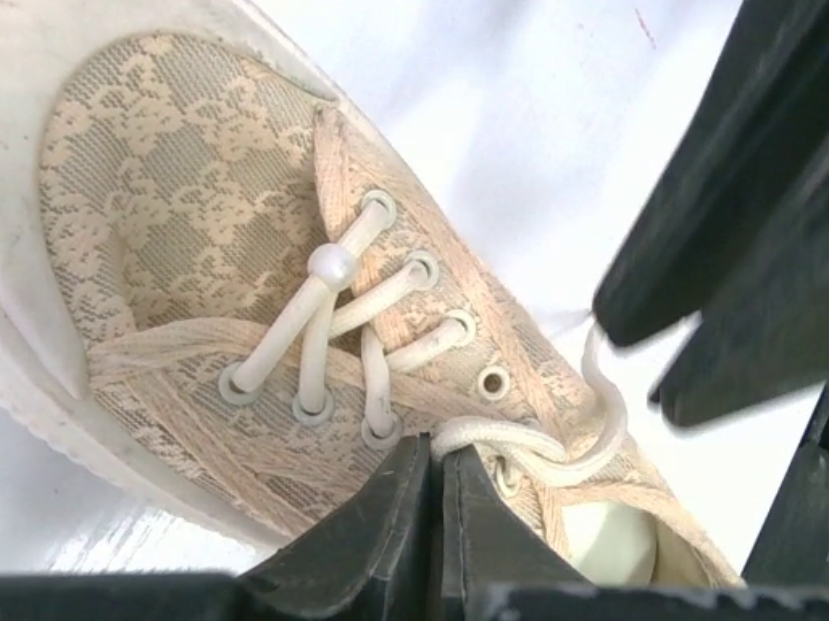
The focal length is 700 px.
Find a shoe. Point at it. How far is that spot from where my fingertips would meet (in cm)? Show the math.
Where the fingertips would meet: pixel (443, 452), depth ≈ 14.9 cm
Shoe: pixel (178, 262), depth ≈ 14.3 cm
Forward = object depth - fingertip depth = 14.3 - 14.9 = -0.6 cm
Right of the fingertips ≈ -5.4 cm
Down from the fingertips ≈ -4.0 cm
Total distance = √(forward² + right² + down²) = √((-0.6)² + (-5.4)² + (-4.0)²) = 6.7 cm
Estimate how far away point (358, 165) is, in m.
0.146
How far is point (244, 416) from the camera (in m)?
0.140
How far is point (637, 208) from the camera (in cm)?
26.9
